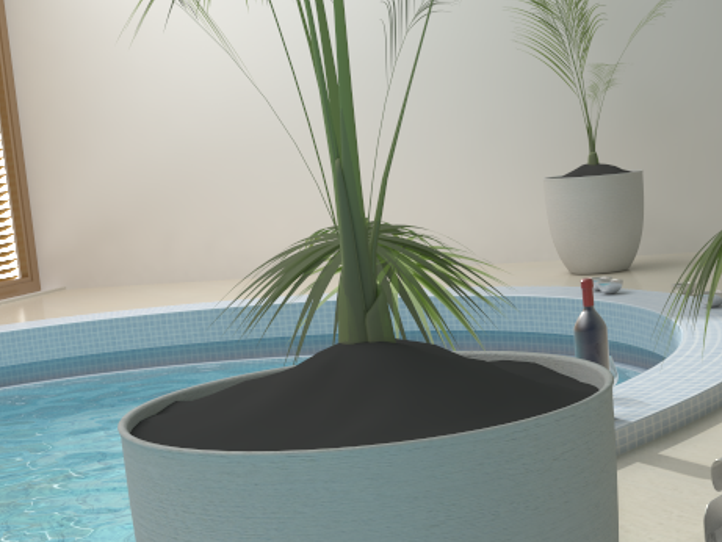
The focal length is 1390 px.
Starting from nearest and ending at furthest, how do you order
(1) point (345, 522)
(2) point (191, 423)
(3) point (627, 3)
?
(1) point (345, 522) → (2) point (191, 423) → (3) point (627, 3)

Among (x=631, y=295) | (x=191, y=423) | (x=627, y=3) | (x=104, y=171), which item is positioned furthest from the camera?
(x=104, y=171)

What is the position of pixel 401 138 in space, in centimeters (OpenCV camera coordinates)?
(31, -99, 1050)

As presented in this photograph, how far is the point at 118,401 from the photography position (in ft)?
24.3

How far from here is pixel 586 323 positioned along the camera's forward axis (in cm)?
414

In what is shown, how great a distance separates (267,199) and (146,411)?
9019 mm

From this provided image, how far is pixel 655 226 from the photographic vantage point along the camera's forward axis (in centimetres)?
993

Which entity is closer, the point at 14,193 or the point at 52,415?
the point at 52,415

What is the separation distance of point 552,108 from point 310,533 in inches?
345

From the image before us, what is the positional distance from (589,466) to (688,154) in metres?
8.42

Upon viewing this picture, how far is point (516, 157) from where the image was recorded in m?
10.2

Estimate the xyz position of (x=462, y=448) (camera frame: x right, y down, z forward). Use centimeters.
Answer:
(12, 20, 157)

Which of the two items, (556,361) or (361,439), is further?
(556,361)

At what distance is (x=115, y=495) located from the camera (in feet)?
17.4

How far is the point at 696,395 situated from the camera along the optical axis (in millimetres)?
4429

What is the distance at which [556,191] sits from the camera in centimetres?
896

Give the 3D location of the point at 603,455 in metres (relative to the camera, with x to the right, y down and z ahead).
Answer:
(0.31, 0.23, 1.73)

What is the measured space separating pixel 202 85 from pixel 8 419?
441 cm

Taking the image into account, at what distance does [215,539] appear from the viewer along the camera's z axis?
162cm

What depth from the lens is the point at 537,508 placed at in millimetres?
1617

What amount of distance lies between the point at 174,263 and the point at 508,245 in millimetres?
2757

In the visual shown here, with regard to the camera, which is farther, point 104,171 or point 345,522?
point 104,171

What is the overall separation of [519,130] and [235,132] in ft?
7.42
